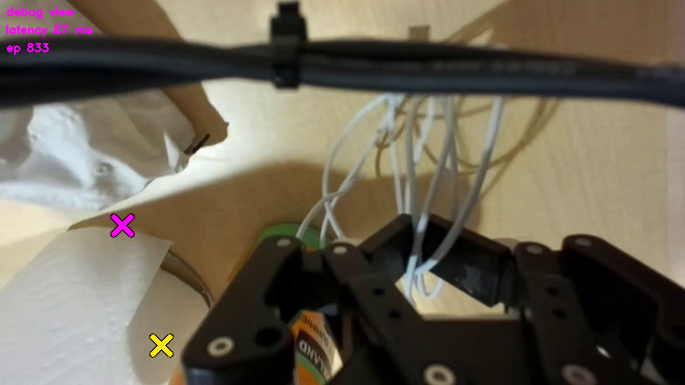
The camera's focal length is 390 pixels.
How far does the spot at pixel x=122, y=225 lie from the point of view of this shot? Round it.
34 cm.
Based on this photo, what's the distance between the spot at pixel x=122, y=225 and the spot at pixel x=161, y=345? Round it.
11 cm.
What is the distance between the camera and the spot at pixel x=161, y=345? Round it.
31 cm.
